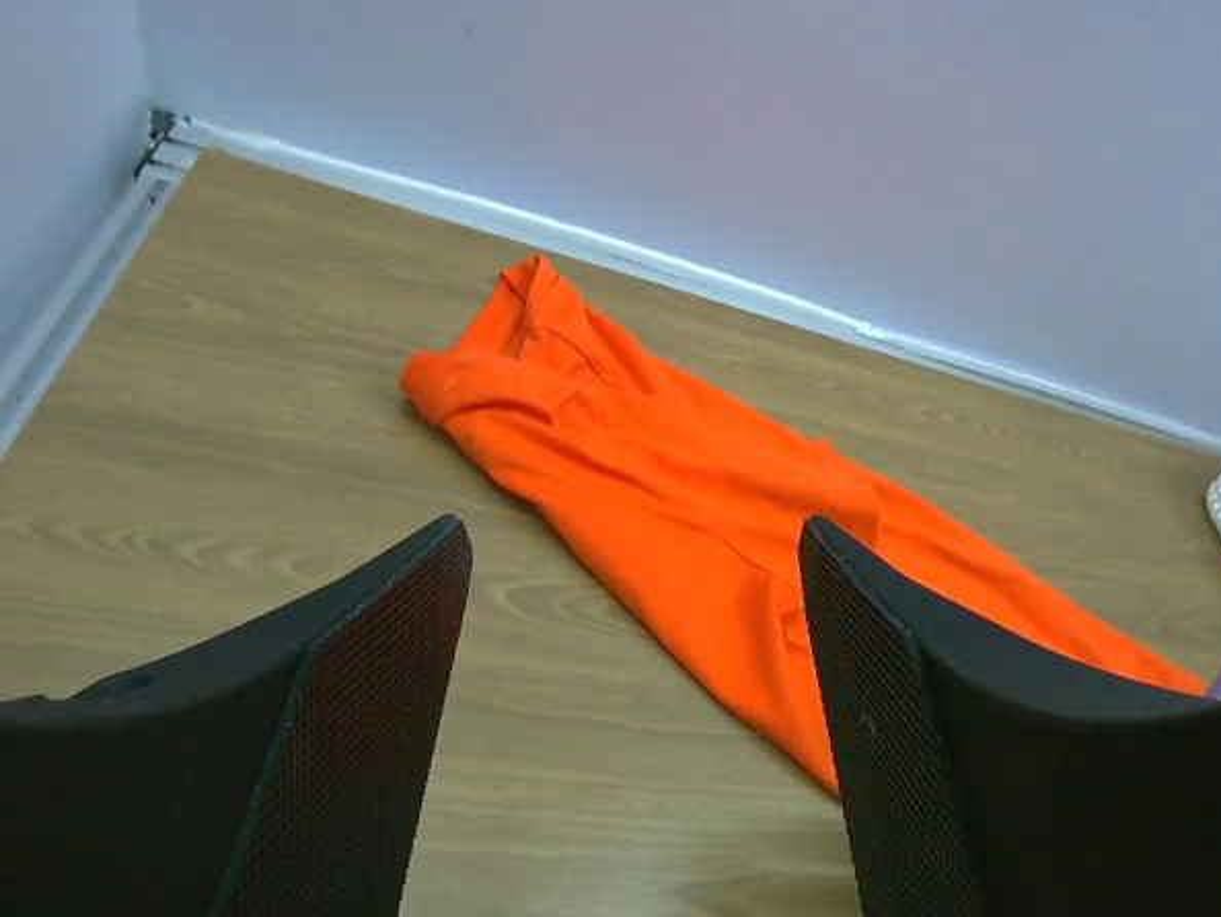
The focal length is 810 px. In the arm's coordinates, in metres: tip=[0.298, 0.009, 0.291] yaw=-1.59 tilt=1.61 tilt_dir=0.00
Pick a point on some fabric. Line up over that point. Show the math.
Fabric: at (679, 490)
Spot straight below the gripper: (410, 873)
Gap right in the picture: about 0.124 m
Gap up in the picture: about 0.235 m
Picture right, in the arm's axes = (cos(yaw), sin(yaw)) = (cos(-1.59), sin(-1.59)) = (-0.019, -1.000)
Picture up, in the arm's axes = (-sin(yaw), cos(yaw)) = (1.000, -0.019)
Move = gap right * picture right + gap up * picture up = 0.124 * (-0.019, -1.000) + 0.235 * (1.000, -0.019) = (0.233, -0.128) m
Target = tip + move = (0.298, 0.009) + (0.233, -0.128) = (0.531, -0.119) m
Distance to move = sqrt(0.233^2 + (-0.128)^2) = 0.266 m
Lined up before the move (within 0.02 m)? 0.266 >= 0.02, so no
